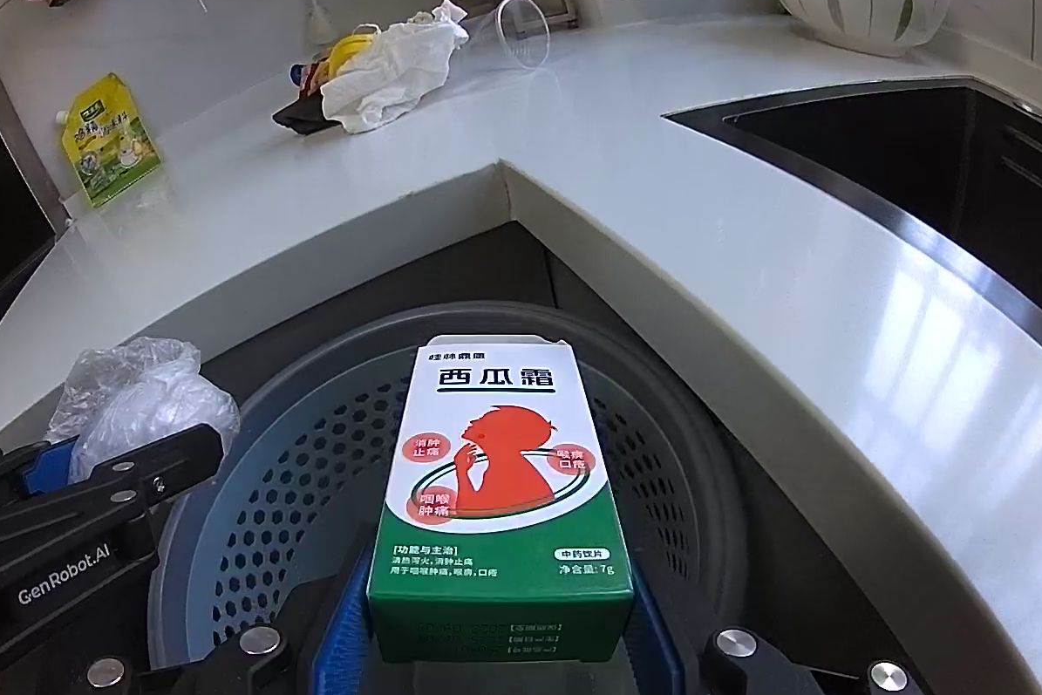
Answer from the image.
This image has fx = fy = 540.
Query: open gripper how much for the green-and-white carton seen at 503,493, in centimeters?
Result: Somewhere near 4.9 cm.
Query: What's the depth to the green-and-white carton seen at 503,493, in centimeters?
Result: It's roughly 11.6 cm from the lens.
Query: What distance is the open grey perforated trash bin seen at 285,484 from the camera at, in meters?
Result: That's 0.306 m.
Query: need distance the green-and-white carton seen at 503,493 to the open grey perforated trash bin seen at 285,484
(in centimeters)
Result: Around 23.1 cm, point to point.
